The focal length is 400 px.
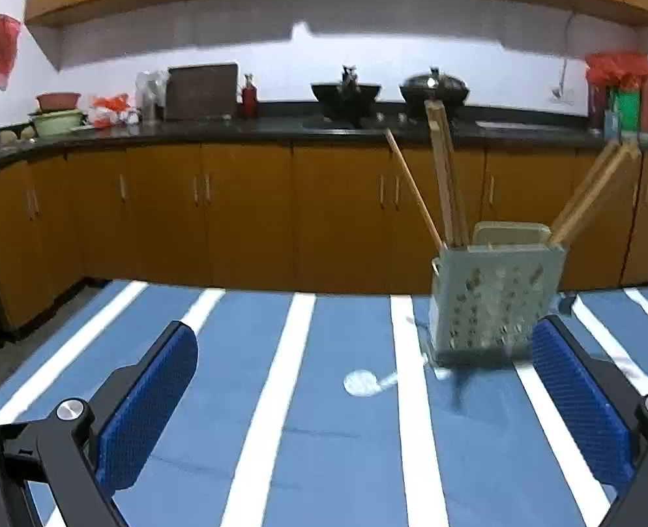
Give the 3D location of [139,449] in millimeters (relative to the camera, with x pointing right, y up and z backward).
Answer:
(-46, -47, -85)

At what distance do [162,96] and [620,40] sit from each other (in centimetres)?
269.2

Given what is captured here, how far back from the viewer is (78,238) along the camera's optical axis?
1.781 m

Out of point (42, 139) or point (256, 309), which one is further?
point (42, 139)

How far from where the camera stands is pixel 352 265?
1686 millimetres

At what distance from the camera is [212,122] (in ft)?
5.833

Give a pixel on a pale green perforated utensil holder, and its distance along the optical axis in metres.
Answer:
[497, 312], 0.388 metres

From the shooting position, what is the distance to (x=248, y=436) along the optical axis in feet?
1.099

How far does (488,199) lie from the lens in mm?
1518

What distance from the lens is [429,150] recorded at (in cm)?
146.2

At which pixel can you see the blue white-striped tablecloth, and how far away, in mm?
[340,468], 302 mm

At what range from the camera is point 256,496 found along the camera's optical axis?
0.273 meters

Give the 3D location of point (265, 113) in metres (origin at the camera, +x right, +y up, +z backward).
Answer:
(-0.320, 0.783, -2.009)

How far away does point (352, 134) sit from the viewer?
146.8 centimetres

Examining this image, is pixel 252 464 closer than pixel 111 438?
No

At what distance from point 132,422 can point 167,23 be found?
7.884 feet

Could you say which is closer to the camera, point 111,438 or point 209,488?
point 111,438

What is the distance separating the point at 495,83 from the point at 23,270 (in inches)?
97.67

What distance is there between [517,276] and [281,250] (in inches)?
54.04

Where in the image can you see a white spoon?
[363,381]
